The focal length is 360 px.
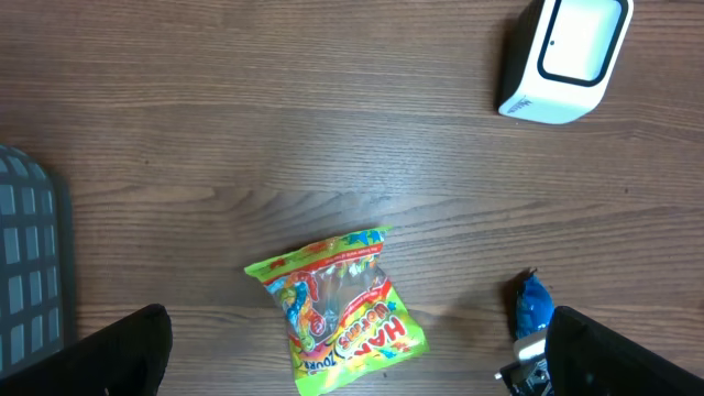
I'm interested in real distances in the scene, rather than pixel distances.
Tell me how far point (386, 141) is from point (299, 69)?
0.402ft

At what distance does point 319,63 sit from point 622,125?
1.214 feet

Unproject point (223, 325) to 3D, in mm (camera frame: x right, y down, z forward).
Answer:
(-136, 131, 371)

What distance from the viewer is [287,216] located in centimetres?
38.2

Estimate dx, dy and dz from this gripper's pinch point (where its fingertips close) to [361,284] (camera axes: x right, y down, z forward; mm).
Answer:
(8, 51, 261)

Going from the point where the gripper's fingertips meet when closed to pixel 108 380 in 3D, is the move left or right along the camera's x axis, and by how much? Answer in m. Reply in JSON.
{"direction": "left", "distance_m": 0.046}

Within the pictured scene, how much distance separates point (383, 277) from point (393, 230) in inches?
2.07

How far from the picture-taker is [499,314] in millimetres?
405

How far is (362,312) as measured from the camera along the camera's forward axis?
35.8 centimetres

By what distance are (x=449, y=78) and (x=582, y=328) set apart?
0.376 meters

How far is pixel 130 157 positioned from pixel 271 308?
0.214 m

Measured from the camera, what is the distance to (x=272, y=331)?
0.376m

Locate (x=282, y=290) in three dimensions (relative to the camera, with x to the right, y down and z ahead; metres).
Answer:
(-0.065, 0.082, 0.320)

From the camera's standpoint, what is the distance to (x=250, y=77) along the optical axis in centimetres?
38.2

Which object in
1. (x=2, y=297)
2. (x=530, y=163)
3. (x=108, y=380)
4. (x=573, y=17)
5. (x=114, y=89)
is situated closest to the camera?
(x=108, y=380)

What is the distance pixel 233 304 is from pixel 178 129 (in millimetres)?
192

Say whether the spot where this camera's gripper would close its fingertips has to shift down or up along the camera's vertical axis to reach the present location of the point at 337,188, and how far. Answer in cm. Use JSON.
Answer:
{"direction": "up", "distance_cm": 4.5}

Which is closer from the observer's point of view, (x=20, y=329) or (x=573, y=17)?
(x=20, y=329)

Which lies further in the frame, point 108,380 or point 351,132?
point 351,132

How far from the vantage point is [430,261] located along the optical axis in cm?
39.8

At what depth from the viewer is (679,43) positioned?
440 millimetres

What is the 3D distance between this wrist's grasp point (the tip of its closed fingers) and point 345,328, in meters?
0.271

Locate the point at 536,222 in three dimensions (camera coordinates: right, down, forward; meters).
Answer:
(0.211, 0.027, 0.413)

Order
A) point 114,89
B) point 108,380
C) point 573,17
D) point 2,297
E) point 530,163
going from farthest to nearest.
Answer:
point 530,163 > point 114,89 > point 573,17 > point 2,297 > point 108,380

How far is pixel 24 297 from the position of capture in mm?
268

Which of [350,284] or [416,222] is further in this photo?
[416,222]

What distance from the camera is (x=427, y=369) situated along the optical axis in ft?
1.293
